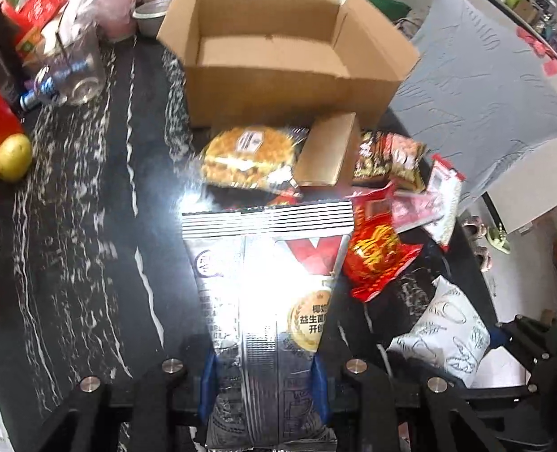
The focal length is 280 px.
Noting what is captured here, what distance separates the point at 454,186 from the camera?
1.021 feet

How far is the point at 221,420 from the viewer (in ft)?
0.297

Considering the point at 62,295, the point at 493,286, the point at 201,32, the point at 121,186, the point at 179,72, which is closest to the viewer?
the point at 62,295

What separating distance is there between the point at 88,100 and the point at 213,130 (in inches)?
8.13

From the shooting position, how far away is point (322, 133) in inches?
10.41

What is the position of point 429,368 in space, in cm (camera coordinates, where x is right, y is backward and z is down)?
(10.7, -15.1, 9.6)

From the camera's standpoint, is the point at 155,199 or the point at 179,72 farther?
the point at 179,72

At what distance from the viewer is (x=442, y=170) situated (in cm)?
32.1

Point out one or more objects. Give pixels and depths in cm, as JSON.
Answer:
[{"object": "open brown cardboard box", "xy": [279, 56], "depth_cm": 37.0}, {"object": "silver foil snack bag", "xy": [266, 298], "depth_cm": 8.4}, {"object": "black marble-patterned desk", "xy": [83, 208], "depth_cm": 23.3}]

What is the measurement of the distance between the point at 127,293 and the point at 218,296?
0.570 ft

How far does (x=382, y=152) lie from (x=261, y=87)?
144 mm

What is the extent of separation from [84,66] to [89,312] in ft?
1.185

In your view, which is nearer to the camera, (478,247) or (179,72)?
(179,72)

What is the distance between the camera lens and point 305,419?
0.288ft

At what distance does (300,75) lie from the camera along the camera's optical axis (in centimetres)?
23.6

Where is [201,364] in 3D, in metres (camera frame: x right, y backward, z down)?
(-0.024, -0.078, 0.044)

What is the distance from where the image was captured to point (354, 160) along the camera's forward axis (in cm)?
26.9

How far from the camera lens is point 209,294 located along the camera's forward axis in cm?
8.3
